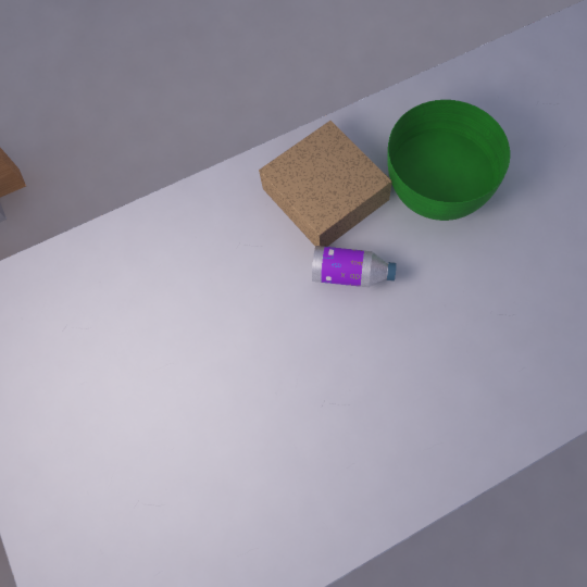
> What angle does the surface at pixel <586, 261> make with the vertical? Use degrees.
About 90°.
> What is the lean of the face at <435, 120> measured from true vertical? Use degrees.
About 10°.
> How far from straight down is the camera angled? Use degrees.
About 22°.
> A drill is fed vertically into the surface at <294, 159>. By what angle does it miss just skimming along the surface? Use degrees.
About 90°.
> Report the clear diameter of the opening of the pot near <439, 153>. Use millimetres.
About 203 mm.
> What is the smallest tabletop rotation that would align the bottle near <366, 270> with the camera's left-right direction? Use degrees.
About 8°.
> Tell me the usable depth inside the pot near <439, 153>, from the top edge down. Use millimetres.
About 76 mm.
